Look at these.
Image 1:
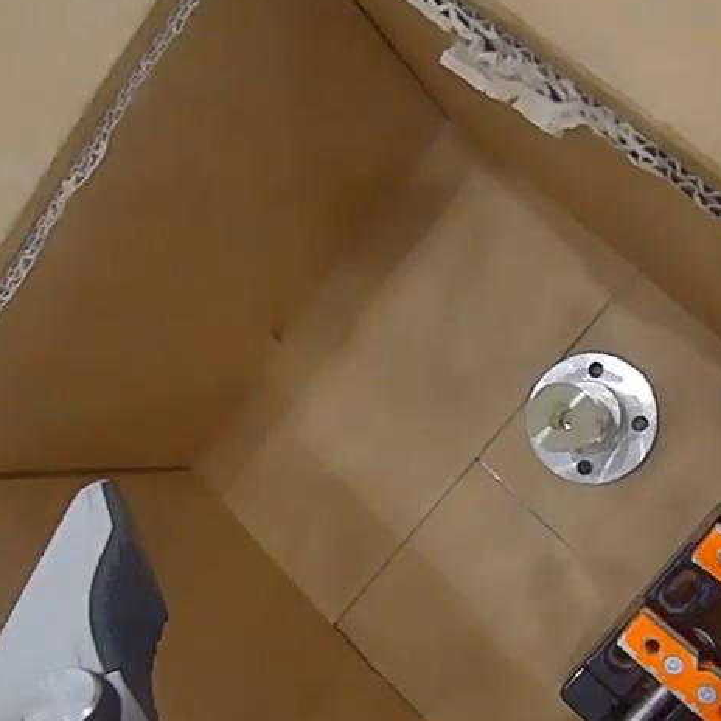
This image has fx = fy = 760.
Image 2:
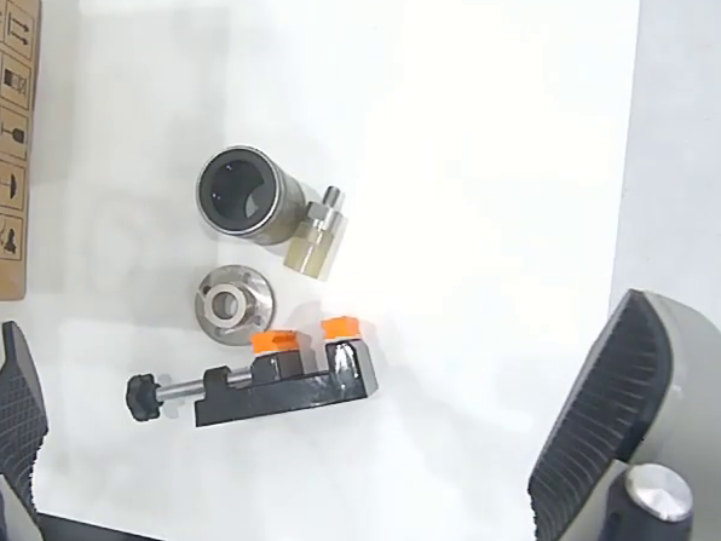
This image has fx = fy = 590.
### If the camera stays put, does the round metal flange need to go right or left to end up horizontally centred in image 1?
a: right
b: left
b

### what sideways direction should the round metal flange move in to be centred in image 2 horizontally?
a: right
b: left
a

